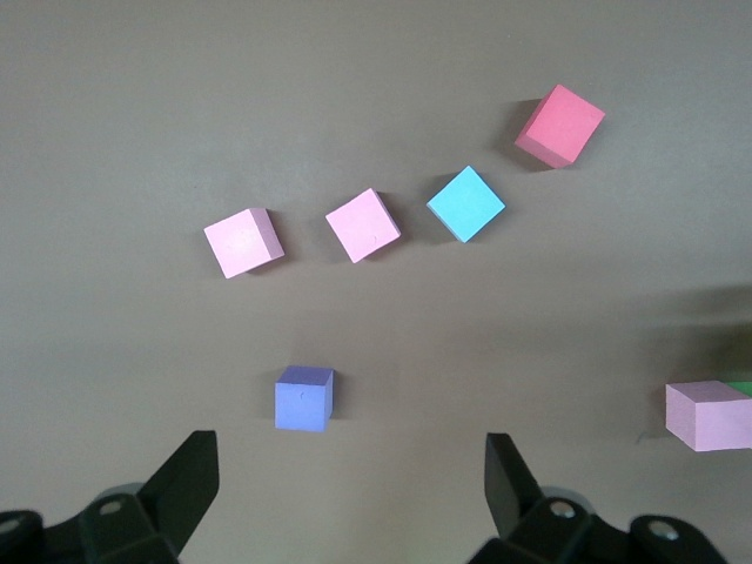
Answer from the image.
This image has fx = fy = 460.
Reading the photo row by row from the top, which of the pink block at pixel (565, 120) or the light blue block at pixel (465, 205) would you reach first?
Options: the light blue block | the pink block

the pink block

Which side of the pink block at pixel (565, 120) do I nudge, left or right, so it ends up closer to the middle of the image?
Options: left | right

right

